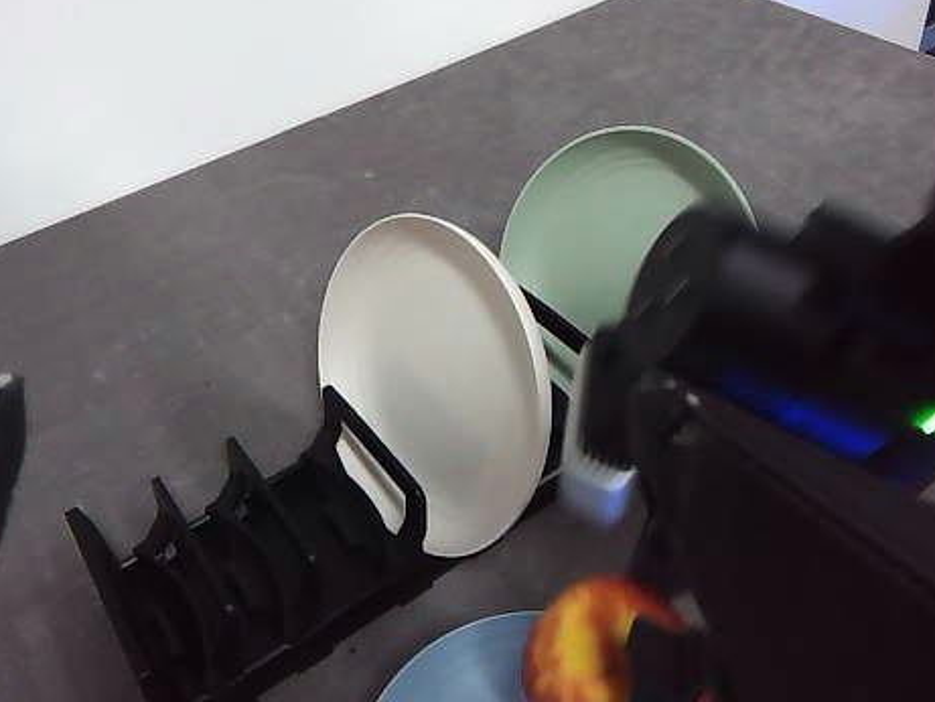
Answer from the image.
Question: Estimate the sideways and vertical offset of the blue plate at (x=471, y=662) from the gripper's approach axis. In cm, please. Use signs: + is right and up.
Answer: 7.5, -32.8

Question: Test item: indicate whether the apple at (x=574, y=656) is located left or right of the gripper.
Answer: right

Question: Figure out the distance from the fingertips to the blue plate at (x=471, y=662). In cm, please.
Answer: 43.1

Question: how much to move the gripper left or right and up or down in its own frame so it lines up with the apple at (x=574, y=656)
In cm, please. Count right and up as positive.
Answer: 9.4, -21.2

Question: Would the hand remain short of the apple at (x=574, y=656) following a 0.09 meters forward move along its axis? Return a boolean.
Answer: true

